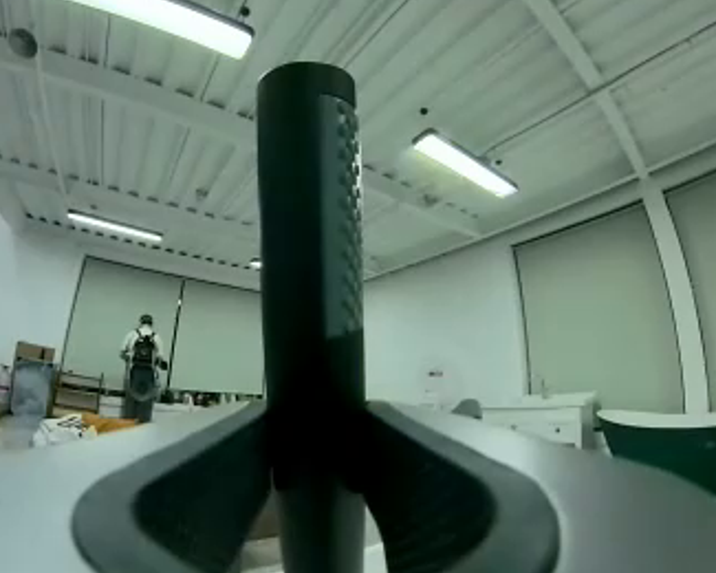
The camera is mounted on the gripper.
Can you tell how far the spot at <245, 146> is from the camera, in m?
2.317 metres.

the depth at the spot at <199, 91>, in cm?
197.5 centimetres.

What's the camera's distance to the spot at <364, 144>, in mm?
2708 millimetres.

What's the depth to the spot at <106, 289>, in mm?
4530 millimetres.

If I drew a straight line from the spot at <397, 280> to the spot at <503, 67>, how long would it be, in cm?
383.4 centimetres.

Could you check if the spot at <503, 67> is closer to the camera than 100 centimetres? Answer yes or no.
No.

